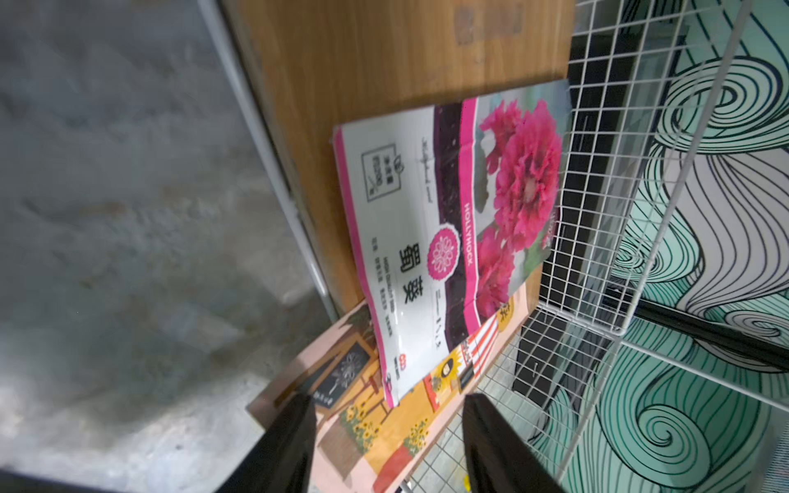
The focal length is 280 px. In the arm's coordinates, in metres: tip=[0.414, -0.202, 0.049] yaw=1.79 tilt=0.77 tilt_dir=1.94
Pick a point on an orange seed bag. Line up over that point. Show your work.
Orange seed bag: pixel (374, 430)
Where the gripper would land: (350, 367)
Error right in the image: about 0.010 m
Error up in the image: about -0.041 m
Image right, in the arm's axes = (cos(yaw), sin(yaw)) = (cos(1.79), sin(1.79)) = (-0.217, 0.976)
Image up, in the arm's axes = (-sin(yaw), cos(yaw)) = (-0.976, -0.217)
Move = error right * image right + error up * image up = 0.010 * (-0.217, 0.976) + (-0.041) * (-0.976, -0.217) = (0.038, 0.019) m
New position = tip + move = (0.414, -0.202) + (0.038, 0.019) = (0.452, -0.183) m
Length of the move = sqrt(0.038^2 + 0.019^2) = 0.042 m
Lined up before the move (within 0.02 m)? 0.042 >= 0.02, so no
